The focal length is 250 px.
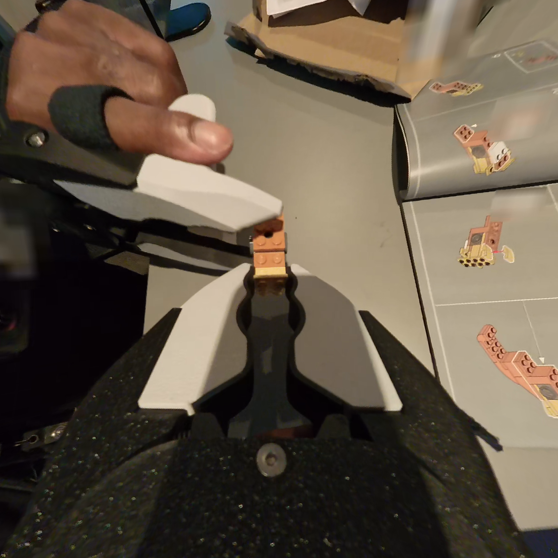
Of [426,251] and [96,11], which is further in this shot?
[426,251]

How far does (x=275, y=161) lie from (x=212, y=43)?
22.7 cm

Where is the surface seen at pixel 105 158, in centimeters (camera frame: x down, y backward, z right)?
(-4.5, -9.3, -6.5)

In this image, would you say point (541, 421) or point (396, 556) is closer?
point (396, 556)

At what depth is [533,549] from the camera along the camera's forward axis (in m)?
0.148

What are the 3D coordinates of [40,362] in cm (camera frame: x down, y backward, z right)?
(6.4, -18.6, -18.2)

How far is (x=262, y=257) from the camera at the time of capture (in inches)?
5.06

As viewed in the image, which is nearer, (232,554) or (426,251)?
(232,554)

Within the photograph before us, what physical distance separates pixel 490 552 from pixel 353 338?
0.166 feet

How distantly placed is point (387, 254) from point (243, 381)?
0.612 ft

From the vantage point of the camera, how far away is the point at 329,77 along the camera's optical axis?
0.272 metres

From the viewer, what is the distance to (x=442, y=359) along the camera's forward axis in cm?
18.3

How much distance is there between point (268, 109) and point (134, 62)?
0.676 feet

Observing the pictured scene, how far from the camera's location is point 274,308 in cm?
21.9

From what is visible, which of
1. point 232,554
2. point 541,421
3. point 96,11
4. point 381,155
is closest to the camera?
point 232,554

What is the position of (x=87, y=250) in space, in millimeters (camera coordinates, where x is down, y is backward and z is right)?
(-28, -253, -196)

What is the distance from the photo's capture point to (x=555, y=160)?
187mm

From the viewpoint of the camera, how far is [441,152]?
0.652 ft

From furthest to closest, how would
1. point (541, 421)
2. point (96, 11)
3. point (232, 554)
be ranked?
point (541, 421), point (96, 11), point (232, 554)

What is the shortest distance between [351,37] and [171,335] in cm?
38.4

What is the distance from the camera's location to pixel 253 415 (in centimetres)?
19.5

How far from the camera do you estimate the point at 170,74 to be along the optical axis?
0.126m

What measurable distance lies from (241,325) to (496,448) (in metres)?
0.194
